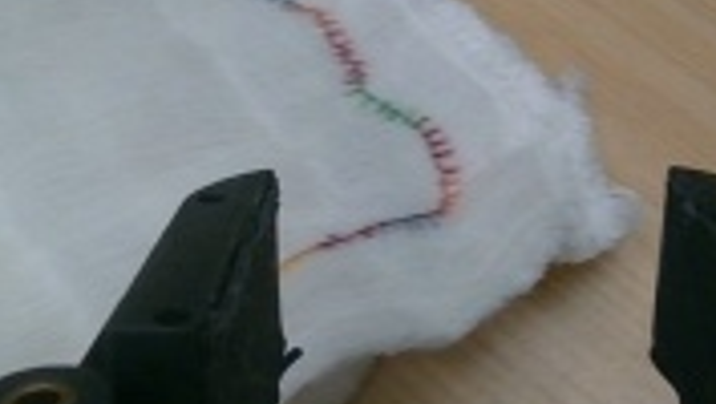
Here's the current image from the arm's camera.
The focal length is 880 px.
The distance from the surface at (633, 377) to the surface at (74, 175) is 10.8 centimeters.
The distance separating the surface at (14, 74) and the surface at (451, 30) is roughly 8.8 centimeters.
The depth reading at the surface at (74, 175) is 16.3 centimeters.
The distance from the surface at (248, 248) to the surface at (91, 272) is 7.6 centimeters.
